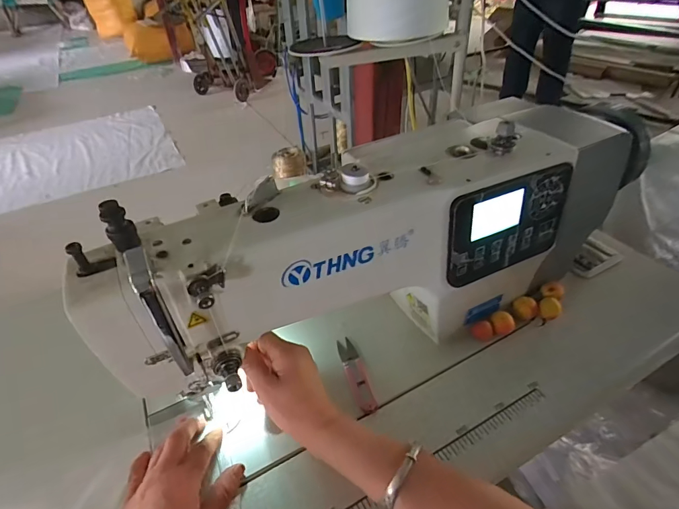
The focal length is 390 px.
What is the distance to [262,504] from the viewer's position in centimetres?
35.3

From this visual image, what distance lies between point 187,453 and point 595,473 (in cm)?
67.8

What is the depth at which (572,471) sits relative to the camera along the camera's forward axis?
2.216ft

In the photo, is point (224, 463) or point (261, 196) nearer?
point (261, 196)

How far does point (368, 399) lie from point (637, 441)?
702mm

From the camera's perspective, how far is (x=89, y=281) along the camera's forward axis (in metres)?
0.27

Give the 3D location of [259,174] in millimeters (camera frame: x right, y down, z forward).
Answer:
(-408, -405, 1970)

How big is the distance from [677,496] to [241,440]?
0.68 metres

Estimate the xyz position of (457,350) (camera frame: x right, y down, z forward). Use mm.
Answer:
(143, 116, 471)

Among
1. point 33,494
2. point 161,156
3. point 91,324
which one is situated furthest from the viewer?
point 161,156

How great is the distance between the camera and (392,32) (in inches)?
23.05

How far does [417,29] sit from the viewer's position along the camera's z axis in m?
0.59

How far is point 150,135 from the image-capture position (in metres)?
2.60

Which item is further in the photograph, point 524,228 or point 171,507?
point 524,228

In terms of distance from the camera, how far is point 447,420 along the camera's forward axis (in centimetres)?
40.7

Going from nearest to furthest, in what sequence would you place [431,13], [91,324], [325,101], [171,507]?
[91,324], [171,507], [431,13], [325,101]

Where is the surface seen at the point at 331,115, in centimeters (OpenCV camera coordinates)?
(-3.4, -60.9, 169.1)

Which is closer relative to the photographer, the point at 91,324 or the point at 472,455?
the point at 91,324

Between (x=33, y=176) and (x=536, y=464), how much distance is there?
2.72 meters

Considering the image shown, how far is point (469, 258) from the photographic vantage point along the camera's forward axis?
380mm

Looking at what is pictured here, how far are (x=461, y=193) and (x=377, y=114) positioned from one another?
739 millimetres

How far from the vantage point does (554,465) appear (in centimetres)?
83.7

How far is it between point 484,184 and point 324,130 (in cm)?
210.4
